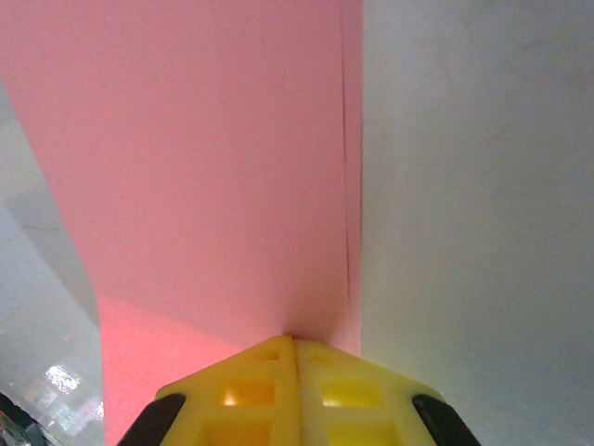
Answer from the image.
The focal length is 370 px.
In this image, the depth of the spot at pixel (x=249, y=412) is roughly 6 cm.
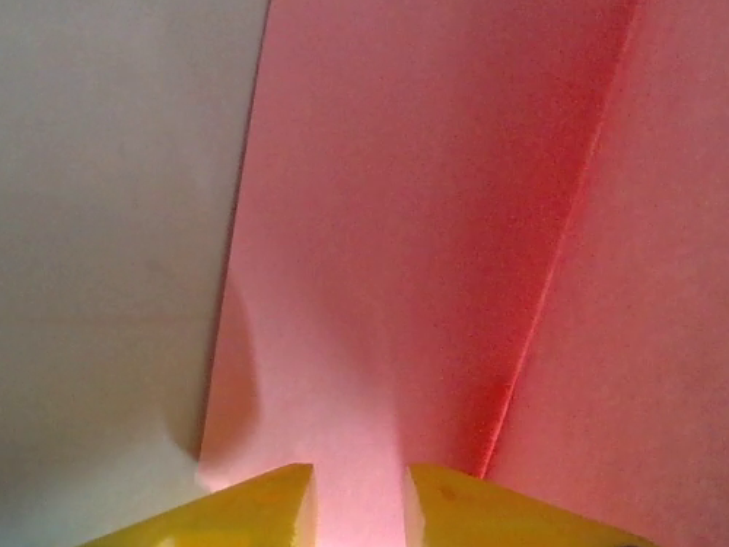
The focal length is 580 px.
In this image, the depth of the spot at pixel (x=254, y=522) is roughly 7 cm.
